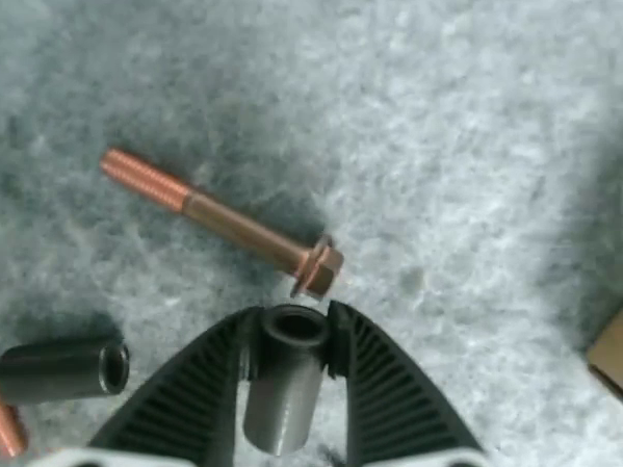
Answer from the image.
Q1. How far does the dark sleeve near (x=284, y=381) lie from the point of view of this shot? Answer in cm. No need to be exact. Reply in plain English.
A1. The depth of the dark sleeve near (x=284, y=381) is 11 cm.

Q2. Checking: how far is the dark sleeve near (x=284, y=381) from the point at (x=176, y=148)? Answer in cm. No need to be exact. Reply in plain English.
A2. Going straight from the dark sleeve near (x=284, y=381) to the point at (x=176, y=148) covers 7 cm.

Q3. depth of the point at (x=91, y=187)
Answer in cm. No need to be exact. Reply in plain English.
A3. The picture puts the point at (x=91, y=187) at a depth of 14 cm.

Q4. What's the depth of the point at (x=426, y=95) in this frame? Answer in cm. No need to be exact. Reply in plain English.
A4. The point at (x=426, y=95) appears at a camera distance of 13 cm.

